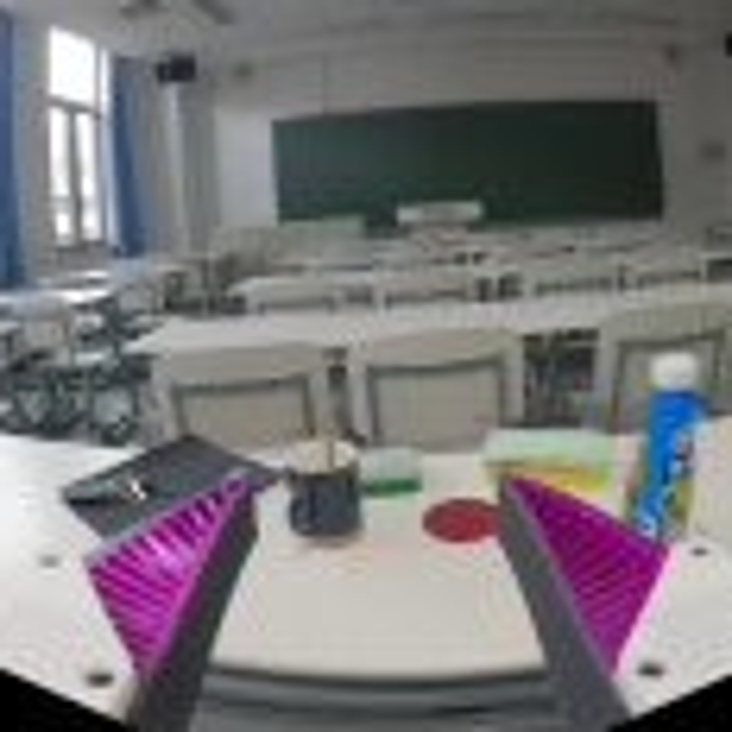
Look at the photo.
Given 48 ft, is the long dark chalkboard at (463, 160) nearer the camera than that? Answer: Yep
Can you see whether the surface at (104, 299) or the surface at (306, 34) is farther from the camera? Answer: The surface at (306, 34)
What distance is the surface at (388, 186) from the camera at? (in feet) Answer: Around 20.3 ft
